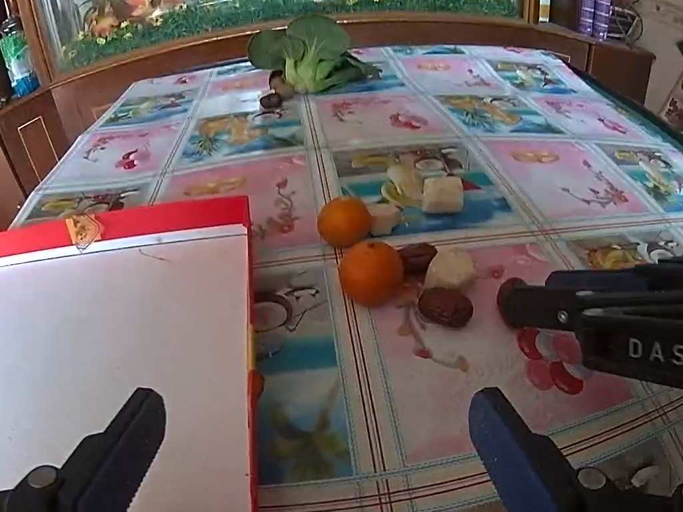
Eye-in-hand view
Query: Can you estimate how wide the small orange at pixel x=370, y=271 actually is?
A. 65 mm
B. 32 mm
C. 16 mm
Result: B
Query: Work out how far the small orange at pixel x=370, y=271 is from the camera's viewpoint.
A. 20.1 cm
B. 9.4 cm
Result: A
